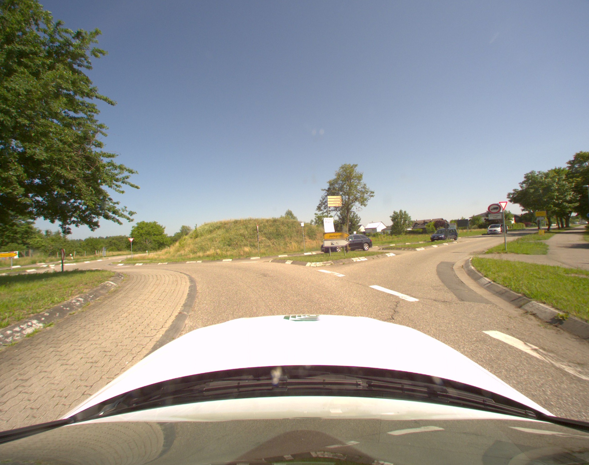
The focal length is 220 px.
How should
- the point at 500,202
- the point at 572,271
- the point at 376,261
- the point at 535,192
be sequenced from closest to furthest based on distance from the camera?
the point at 572,271
the point at 376,261
the point at 500,202
the point at 535,192

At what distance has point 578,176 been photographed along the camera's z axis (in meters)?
30.8

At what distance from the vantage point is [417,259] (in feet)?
36.8

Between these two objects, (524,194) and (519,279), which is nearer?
(519,279)

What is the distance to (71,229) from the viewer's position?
918 cm

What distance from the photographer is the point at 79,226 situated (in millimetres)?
9328

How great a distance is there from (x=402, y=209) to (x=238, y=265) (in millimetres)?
43948

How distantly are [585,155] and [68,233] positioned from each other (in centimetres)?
5540

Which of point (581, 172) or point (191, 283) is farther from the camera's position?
point (581, 172)

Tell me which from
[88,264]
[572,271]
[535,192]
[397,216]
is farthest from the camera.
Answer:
[397,216]

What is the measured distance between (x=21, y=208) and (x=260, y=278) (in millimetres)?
10022

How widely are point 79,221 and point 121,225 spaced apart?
2.02 m

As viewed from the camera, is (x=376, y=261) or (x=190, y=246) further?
(x=190, y=246)

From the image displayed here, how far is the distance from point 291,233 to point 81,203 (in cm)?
2148

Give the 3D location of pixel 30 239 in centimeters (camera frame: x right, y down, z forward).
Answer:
(-6110, 184, 5024)

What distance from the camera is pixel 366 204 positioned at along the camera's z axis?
1308 centimetres

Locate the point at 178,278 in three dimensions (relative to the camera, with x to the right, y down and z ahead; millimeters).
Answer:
(-3976, 1554, 7290)

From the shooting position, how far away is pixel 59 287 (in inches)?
222

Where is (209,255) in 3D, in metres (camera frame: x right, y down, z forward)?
(-9.69, 2.60, 23.86)

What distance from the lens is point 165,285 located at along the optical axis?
6.16 m

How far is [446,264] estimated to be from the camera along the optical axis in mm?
9358

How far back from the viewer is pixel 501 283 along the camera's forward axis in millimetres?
5429

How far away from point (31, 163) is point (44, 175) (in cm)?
106
